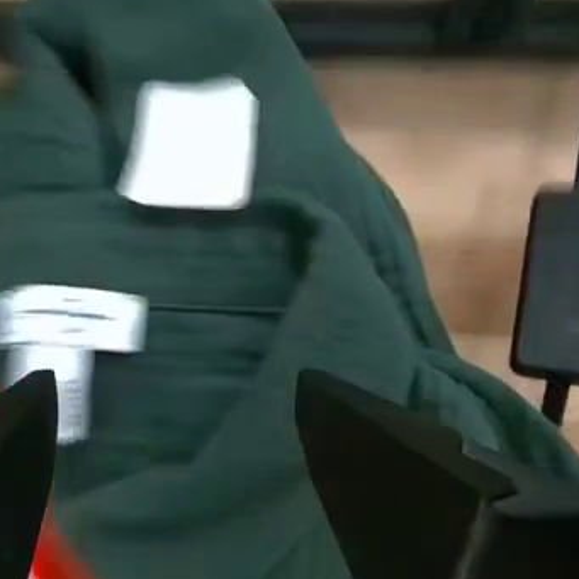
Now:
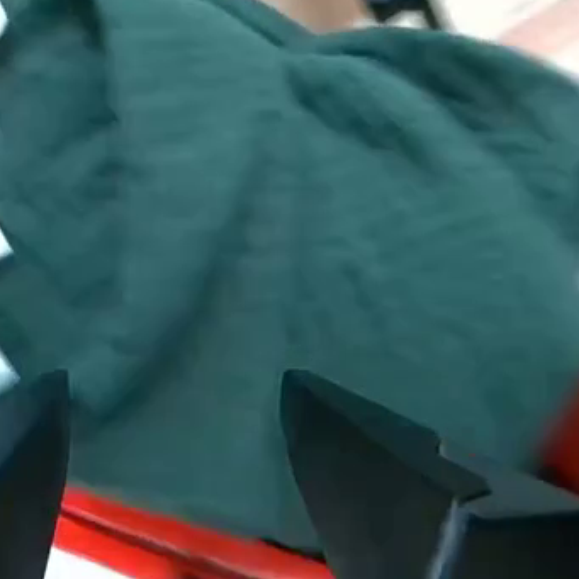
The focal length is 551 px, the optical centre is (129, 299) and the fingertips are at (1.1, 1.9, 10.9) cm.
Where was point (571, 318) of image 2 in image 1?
out of view
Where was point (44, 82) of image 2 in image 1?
[241, 261]
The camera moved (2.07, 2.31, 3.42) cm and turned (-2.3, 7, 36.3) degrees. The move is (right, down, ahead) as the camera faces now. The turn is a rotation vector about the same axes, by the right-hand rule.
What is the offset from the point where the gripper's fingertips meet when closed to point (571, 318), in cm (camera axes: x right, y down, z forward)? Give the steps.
Match in image 1: out of view, so can't triangulate
Depth ≈ 12.5 cm
Right of the camera ≈ 10.2 cm
Down from the camera ≈ 0.4 cm
Offset = (right, down, depth) - fingertips = (10.2, 0.4, 12.5) - (1.1, 1.9, 10.9) = (9.1, -1.5, 1.6) cm
Between the fingers? no
